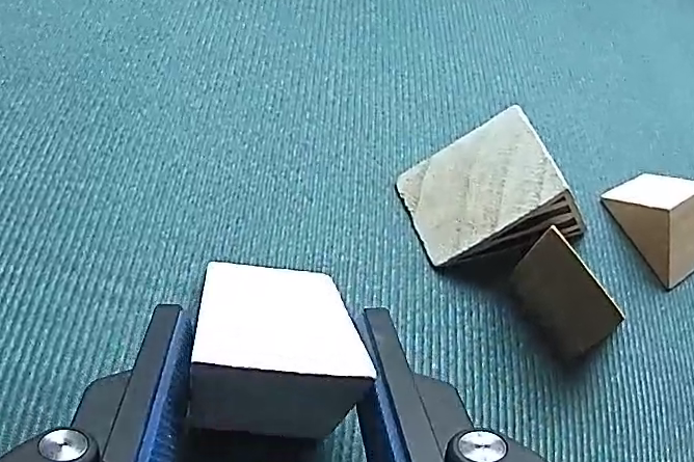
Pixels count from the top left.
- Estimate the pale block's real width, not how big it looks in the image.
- 3.1 cm
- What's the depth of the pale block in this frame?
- 10.1 cm
